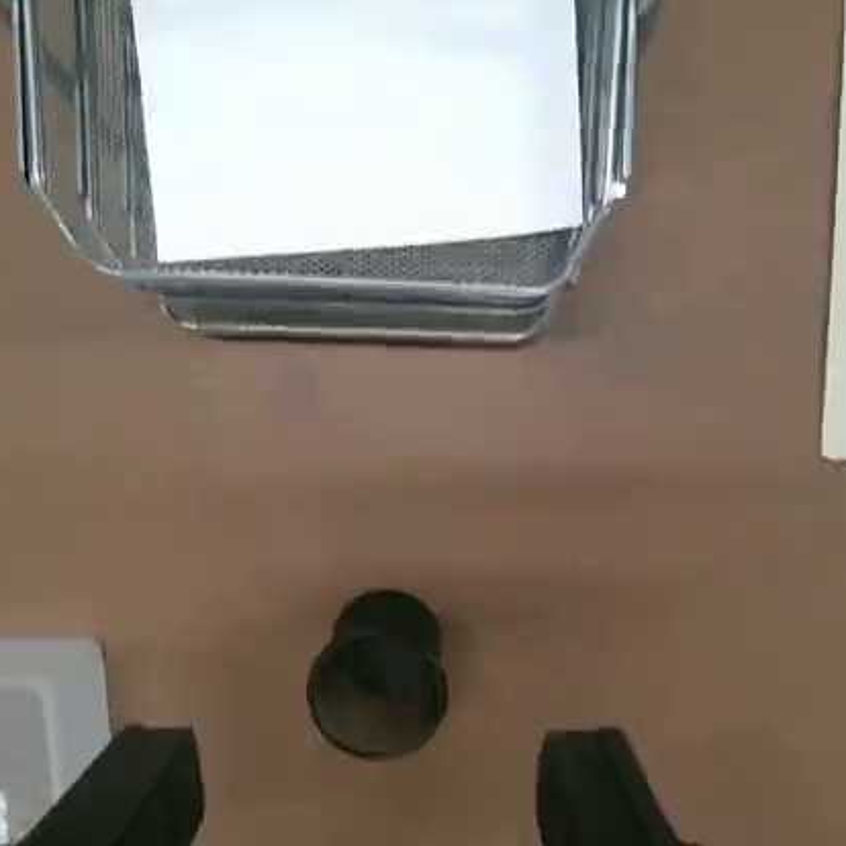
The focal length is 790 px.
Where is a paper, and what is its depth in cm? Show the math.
Location: (317, 121)
Endpoints: (146, 130), (579, 113)
Apparent size = sqrt((579 - 146)^2 + (130 - 113)^2) = 433 px
Physical size: about 20.9 cm
Distance from the camera = focal length * physical size / apparent size = 790 * 20.9 / 433 = 38.1 cm
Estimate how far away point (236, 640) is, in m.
0.598
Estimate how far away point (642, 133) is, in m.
0.530
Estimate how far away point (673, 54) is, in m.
0.521
